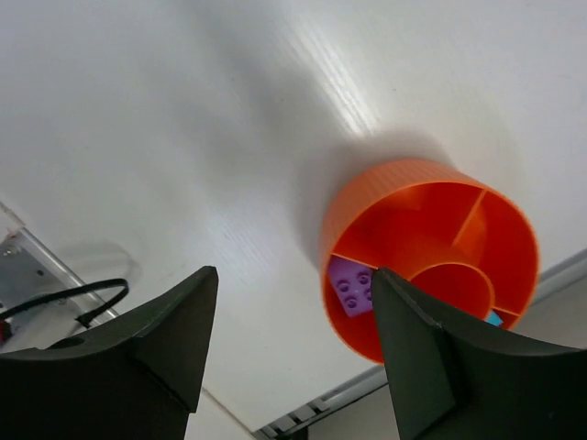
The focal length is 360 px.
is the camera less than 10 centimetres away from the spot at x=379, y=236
No.
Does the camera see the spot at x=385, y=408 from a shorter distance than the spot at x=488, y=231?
No.
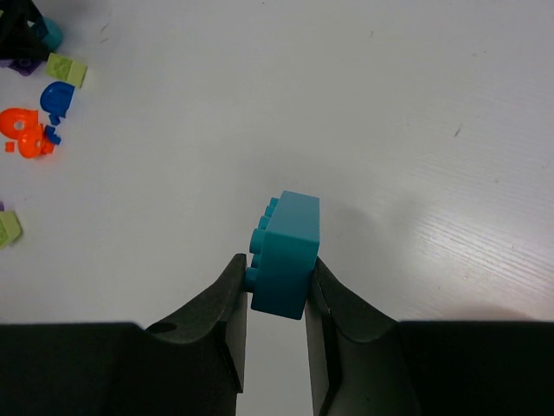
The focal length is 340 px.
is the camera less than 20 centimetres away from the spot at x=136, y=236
No.
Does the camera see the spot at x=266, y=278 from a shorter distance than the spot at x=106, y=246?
Yes.
